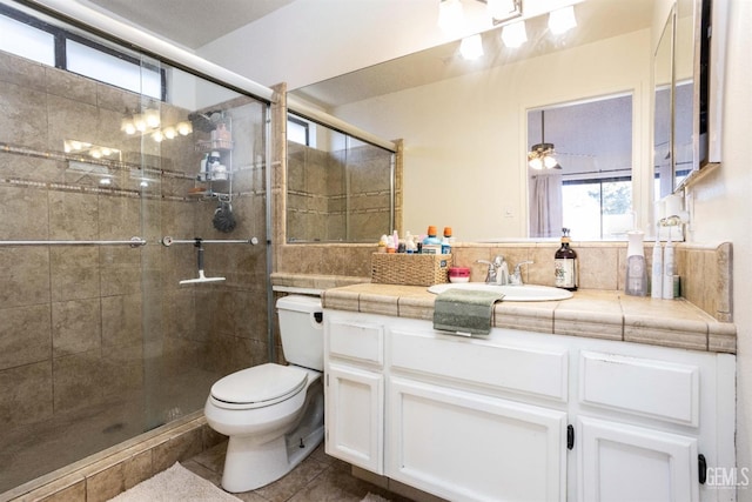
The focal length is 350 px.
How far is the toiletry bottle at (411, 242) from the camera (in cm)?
160.2
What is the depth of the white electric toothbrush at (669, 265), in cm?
110.9
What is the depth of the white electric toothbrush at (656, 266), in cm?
113.1
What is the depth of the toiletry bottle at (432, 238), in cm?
157.1
